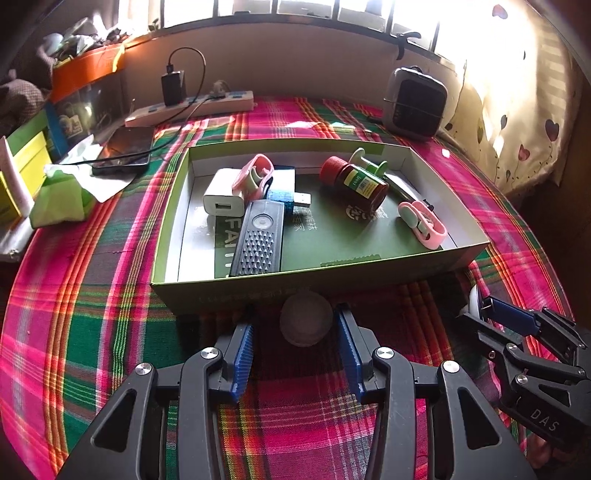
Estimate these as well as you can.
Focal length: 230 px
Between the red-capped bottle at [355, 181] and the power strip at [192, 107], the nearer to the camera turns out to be the red-capped bottle.
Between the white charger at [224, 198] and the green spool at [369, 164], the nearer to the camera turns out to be the white charger.
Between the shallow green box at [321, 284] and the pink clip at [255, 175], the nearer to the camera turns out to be the shallow green box.
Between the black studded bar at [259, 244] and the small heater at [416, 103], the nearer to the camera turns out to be the black studded bar.
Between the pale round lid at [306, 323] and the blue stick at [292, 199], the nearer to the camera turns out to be the pale round lid.
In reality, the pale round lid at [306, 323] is 3 cm wide.
